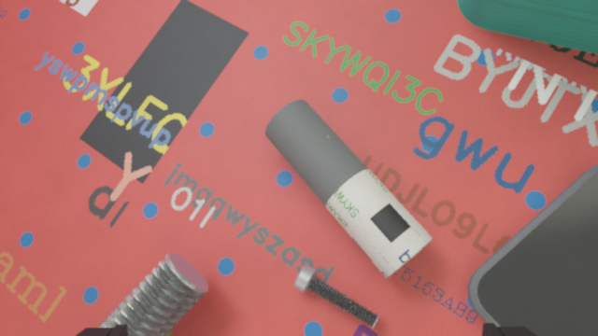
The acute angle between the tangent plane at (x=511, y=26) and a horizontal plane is 90 degrees.
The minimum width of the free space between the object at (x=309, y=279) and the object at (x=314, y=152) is 12 millimeters.
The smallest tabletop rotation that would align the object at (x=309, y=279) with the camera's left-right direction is 30 degrees.
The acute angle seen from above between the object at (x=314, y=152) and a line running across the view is 51 degrees.
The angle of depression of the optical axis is 72 degrees.
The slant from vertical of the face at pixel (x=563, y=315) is 90 degrees.
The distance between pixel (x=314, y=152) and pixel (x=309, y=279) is 46 millimeters.
